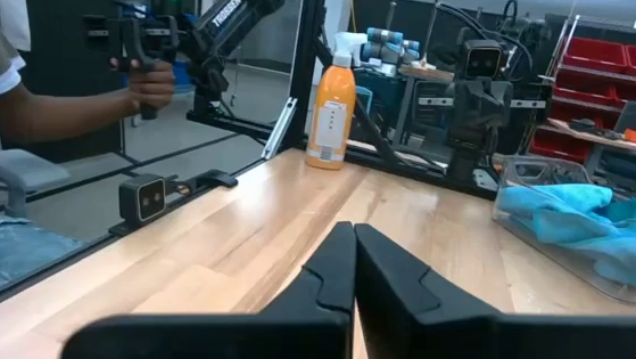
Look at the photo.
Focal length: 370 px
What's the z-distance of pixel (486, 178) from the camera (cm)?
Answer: 73.0
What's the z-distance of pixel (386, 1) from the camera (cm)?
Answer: 450.1
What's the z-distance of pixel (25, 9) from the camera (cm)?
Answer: 193.9
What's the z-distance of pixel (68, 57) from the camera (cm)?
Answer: 218.6
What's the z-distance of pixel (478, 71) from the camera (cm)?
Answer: 52.2
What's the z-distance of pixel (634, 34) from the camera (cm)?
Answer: 327.9
